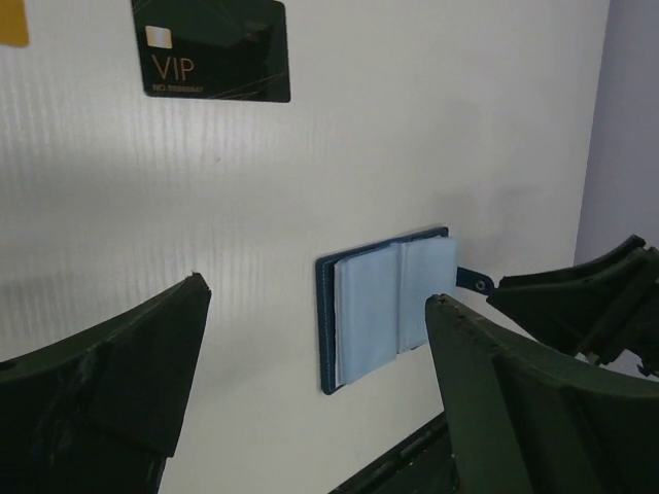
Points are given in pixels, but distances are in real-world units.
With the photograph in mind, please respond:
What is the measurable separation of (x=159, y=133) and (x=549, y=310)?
308 millimetres

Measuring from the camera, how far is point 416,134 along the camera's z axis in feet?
1.076

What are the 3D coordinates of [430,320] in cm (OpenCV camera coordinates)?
(3.5, 2.4, 14.2)

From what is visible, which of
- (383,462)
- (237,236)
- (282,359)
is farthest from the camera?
(383,462)

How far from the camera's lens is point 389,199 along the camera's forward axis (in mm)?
316

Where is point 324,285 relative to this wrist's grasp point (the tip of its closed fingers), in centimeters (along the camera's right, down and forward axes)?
(0.1, 0.4, 12.5)

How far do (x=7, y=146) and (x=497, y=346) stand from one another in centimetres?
18.2

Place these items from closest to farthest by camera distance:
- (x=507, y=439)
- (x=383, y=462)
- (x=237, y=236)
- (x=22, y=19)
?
(x=507, y=439)
(x=22, y=19)
(x=237, y=236)
(x=383, y=462)

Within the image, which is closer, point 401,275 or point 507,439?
point 507,439

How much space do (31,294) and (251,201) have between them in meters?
0.112

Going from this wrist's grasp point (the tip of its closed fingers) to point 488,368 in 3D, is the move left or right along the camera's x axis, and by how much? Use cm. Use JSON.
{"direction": "right", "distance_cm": 4.2}

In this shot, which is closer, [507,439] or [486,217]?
[507,439]

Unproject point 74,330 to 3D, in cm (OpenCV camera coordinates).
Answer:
(-11.4, 3.5, 17.6)

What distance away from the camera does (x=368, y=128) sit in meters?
0.287

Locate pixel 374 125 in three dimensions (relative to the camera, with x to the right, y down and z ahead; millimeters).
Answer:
(30, -92, 291)

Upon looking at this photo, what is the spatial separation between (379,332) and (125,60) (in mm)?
242

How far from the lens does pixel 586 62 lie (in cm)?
59.2

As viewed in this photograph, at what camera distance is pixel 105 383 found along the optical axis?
0.287ft

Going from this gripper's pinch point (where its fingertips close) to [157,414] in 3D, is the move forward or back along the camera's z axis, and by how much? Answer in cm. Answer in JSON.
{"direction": "back", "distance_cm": 3.5}

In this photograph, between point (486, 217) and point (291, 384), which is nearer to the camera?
point (291, 384)

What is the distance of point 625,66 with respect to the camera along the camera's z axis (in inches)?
25.16

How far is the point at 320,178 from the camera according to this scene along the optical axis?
263 mm

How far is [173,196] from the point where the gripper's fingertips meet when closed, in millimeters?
99

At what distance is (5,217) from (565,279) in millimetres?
384

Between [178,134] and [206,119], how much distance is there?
0.017m

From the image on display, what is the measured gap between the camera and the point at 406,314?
340mm

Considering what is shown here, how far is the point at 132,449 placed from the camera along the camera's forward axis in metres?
0.100
